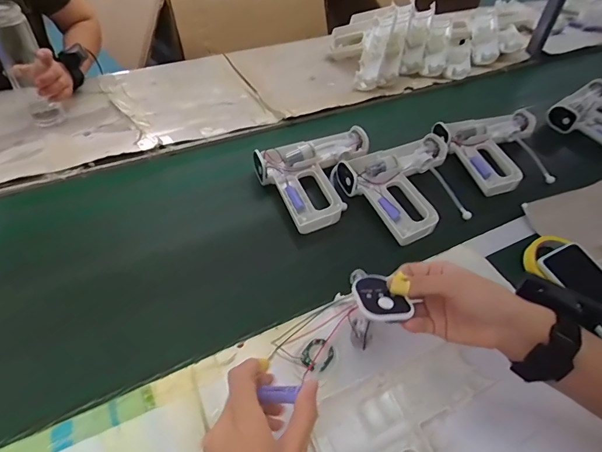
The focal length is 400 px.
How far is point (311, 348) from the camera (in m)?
0.460
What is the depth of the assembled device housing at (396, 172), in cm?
68.0
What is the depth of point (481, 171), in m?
0.730
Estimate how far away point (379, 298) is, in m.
0.363
